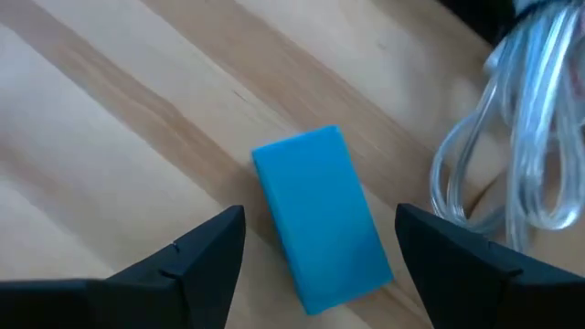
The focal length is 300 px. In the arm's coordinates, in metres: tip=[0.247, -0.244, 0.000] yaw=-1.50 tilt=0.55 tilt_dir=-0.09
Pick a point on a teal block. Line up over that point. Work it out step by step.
Teal block: at (319, 219)
Going straight down, the gripper lands at: (327, 214)
Offset right in the picture ≈ -0.004 m
Offset up in the picture ≈ -0.002 m
Picture right, in the arm's axes = (cos(yaw), sin(yaw)) = (cos(-1.50), sin(-1.50)) = (0.071, -0.997)
Picture up, in the arm's axes = (-sin(yaw), cos(yaw)) = (0.997, 0.071)
Move = offset right × picture right + offset up × picture up = -0.004 × (0.071, -0.997) + (-0.002) × (0.997, 0.071) = (-0.002, 0.004) m
Goal = tip + move = (0.247, -0.244) + (-0.002, 0.004) = (0.245, -0.240) m
Length of the move = √((-0.002)² + 0.004²) = 0.004 m
Already lined up (within 0.02 m)? 0.004 < 0.02, so yes
